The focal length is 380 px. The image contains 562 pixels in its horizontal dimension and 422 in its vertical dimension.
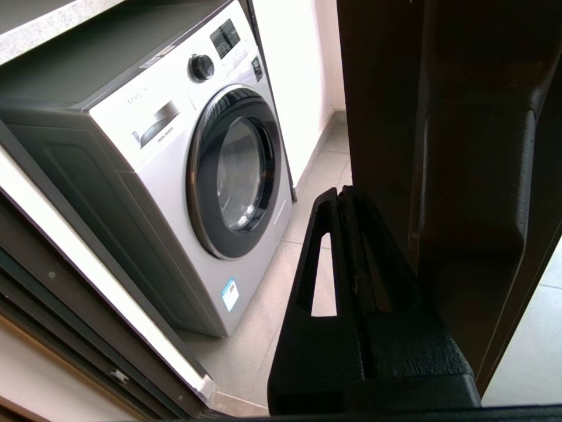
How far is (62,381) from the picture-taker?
747 millimetres

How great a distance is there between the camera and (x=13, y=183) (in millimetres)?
618

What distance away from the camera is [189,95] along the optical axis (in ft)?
3.00

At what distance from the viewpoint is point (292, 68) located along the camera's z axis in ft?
4.89

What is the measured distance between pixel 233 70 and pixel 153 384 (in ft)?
2.75

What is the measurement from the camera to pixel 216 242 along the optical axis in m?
1.05

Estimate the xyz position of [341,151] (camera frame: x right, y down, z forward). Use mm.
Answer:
(305, -300, 1870)

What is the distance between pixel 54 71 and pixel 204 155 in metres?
0.38

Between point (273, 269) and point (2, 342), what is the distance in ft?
3.03

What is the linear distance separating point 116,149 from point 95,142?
1.71 inches

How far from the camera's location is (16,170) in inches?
24.55

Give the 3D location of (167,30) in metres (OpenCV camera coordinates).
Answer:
(-0.286, -0.457, 0.973)

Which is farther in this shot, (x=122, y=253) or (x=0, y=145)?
(x=122, y=253)

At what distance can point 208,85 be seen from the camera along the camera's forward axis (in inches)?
37.99

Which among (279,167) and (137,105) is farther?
(279,167)

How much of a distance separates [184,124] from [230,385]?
811 millimetres

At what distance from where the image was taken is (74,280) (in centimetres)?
72.2

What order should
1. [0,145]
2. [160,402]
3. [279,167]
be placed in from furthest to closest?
[279,167] → [160,402] → [0,145]

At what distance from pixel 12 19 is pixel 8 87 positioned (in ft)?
0.47

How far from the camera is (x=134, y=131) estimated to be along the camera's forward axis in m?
0.80

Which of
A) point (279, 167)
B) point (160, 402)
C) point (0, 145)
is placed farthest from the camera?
point (279, 167)

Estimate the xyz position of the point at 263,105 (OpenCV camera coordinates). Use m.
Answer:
(-0.053, -0.334, 1.200)
